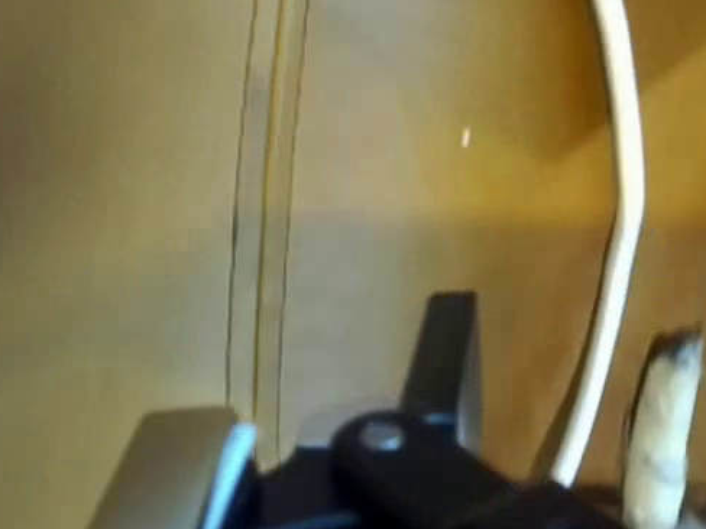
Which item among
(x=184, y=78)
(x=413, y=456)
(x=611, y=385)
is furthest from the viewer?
(x=611, y=385)

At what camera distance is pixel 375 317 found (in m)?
0.26

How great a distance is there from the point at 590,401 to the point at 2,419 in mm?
130

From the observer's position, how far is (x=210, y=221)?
0.754 ft

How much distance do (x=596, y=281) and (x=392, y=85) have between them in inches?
2.69

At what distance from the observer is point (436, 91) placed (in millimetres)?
243

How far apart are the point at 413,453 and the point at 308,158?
135mm

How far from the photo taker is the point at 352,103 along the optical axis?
0.24 metres

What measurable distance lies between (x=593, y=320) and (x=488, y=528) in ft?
0.55

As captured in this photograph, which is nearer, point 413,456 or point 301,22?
point 413,456

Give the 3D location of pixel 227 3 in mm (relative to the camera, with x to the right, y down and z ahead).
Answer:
(-24, -51, 214)

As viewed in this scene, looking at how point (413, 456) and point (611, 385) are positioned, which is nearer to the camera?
point (413, 456)

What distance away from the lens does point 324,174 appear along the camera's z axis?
0.797ft

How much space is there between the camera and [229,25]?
0.22 meters

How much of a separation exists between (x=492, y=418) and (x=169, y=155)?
0.10 meters

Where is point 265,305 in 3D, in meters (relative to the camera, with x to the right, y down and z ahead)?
(-0.019, 0.009, 0.248)

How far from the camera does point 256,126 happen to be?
9.07 inches

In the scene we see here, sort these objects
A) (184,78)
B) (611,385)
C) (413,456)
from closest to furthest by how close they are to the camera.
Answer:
(413,456)
(184,78)
(611,385)

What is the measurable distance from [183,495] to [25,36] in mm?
91

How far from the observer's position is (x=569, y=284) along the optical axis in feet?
0.84

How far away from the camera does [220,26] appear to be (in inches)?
8.46

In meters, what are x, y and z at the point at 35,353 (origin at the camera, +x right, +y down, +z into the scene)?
(-0.053, 0.015, 0.198)

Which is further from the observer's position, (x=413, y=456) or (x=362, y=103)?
(x=362, y=103)
